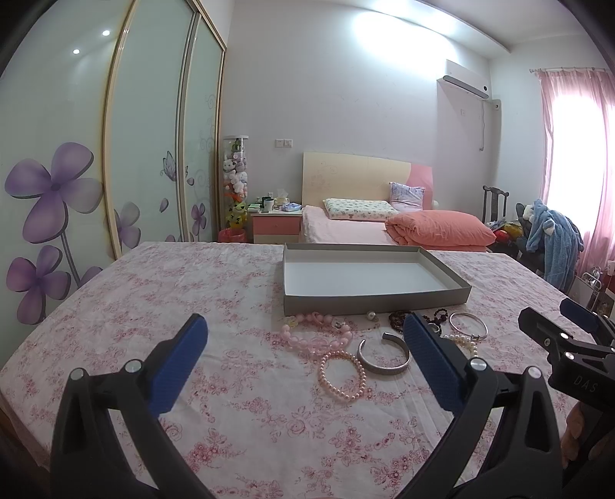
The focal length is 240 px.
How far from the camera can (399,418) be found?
0.549ft

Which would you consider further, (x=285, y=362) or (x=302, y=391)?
(x=285, y=362)

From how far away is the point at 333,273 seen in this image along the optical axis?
17.44 inches

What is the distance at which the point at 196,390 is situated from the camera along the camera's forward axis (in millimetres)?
187

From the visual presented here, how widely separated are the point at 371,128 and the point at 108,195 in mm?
2344

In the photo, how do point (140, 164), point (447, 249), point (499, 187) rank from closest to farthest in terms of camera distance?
point (140, 164), point (447, 249), point (499, 187)

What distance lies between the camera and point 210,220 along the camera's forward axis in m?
2.125

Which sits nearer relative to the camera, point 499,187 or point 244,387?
point 244,387

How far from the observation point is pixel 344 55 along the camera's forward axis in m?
1.845

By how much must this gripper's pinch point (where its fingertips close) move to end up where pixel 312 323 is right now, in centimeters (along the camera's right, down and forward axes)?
(0.8, 6.4, 17.6)

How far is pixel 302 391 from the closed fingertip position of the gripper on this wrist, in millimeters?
127

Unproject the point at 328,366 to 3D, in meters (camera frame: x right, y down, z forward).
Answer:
(0.024, 0.128, 0.237)

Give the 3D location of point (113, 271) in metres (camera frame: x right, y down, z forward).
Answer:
(-0.414, 0.046, 0.381)

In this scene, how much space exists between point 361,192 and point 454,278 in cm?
205.7

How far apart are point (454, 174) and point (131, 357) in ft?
10.379

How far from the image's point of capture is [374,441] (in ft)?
0.482

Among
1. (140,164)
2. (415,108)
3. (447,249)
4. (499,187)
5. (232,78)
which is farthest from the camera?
(499,187)

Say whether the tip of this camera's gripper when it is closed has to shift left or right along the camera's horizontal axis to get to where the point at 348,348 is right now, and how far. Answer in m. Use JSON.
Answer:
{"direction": "right", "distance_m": 0.051}

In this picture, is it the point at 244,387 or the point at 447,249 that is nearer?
the point at 244,387

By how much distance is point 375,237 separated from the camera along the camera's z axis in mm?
1625

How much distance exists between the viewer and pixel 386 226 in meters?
1.752

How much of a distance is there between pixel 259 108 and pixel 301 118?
0.442 m

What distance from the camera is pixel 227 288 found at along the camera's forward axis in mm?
376

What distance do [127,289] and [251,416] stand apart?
0.325 metres

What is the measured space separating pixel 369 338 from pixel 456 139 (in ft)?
9.857

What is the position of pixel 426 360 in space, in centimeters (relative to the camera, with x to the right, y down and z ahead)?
(5.0, 4.6, 8.2)

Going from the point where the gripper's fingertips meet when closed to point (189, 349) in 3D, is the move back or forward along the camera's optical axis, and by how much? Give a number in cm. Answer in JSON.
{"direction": "back", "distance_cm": 4.6}
